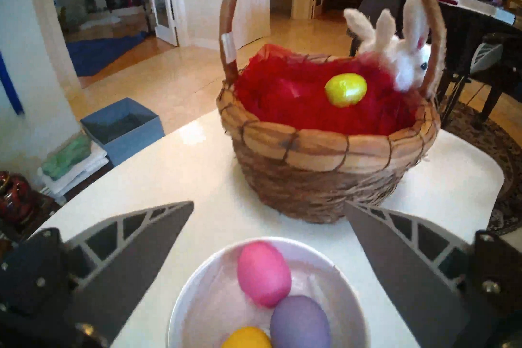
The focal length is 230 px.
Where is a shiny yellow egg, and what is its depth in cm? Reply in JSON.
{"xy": [346, 90], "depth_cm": 22.9}
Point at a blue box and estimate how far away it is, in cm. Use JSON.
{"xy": [123, 125], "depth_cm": 140.9}
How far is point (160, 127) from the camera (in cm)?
127.0
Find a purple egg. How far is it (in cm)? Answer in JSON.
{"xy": [300, 334], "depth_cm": 13.4}
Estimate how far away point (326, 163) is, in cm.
17.6
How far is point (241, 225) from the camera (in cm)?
25.9
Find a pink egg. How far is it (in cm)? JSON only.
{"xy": [263, 273], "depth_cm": 16.3}
